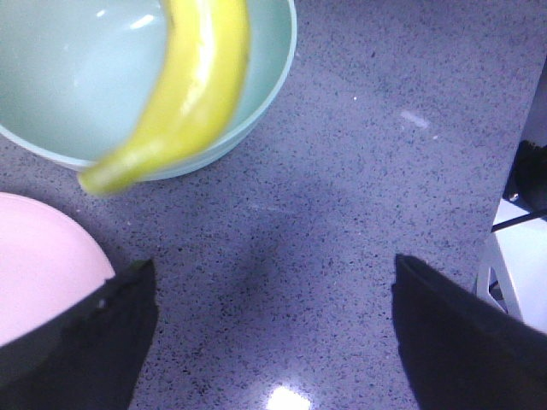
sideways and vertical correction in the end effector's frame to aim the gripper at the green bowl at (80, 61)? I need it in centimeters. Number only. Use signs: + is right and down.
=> -14.2, -4.9
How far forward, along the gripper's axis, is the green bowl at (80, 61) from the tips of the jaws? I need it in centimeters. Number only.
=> 23.7
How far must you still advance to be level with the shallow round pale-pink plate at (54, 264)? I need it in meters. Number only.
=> 0.151
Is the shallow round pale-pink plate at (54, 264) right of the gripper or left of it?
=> left
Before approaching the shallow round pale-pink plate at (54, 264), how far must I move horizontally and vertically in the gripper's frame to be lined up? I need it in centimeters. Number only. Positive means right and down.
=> -14.3, 7.5
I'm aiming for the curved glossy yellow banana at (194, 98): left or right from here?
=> left
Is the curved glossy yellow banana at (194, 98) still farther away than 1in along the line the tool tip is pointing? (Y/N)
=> Y
